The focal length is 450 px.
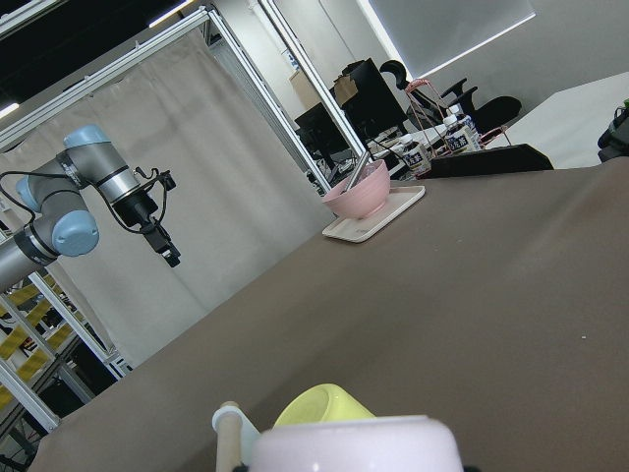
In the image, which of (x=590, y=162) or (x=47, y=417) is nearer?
(x=590, y=162)

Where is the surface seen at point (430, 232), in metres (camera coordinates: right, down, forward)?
(0.212, -0.004, 0.838)

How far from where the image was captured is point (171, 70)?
1.826 m

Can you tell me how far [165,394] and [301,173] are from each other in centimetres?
119.6

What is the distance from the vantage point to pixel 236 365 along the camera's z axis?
33.52 inches

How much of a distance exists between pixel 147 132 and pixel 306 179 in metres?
0.668

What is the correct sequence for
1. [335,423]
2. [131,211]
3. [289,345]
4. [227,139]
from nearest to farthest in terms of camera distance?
[335,423] → [289,345] → [131,211] → [227,139]

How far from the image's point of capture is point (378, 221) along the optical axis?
1084 mm

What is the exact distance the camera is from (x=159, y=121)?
1826mm

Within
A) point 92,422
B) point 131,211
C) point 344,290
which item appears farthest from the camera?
point 92,422

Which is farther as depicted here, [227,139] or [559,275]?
[227,139]

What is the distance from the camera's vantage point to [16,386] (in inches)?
47.26

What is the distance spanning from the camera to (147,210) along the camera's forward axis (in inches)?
36.34

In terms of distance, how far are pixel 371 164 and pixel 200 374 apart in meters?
0.710

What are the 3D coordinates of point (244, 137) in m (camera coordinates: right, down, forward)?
(-0.298, -0.406, 1.894)

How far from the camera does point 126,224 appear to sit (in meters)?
0.923

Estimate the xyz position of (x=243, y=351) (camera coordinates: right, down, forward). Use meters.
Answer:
(-0.142, 0.230, 0.893)

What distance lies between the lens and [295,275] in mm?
1138

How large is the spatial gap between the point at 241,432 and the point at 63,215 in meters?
0.723

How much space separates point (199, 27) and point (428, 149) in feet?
3.930

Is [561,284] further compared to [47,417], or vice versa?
[47,417]

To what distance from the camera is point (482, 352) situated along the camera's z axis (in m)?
0.469

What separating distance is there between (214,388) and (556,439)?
0.612 meters
